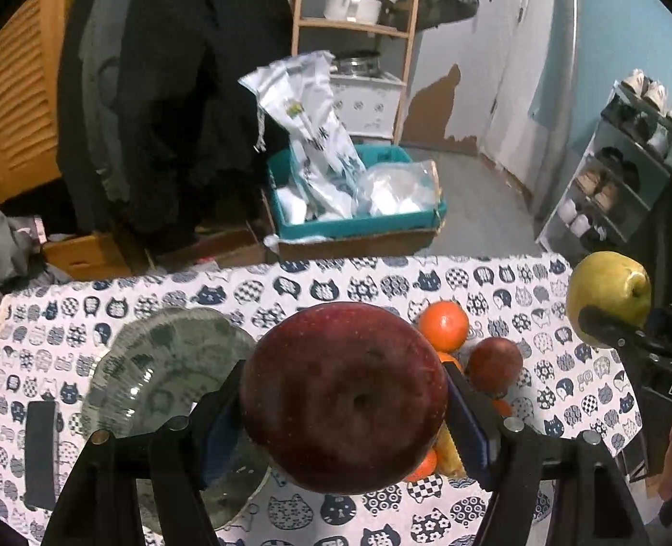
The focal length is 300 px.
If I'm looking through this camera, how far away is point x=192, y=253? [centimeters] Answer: approx. 76.0 centimeters
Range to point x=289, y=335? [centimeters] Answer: approx. 8.4 centimeters
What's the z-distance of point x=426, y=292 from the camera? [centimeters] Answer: approx. 40.7 centimeters
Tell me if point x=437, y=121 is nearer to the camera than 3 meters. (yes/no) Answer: yes
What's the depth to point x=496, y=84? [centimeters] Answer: approx. 135.2 centimeters
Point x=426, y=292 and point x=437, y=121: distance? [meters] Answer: approx. 1.550 meters
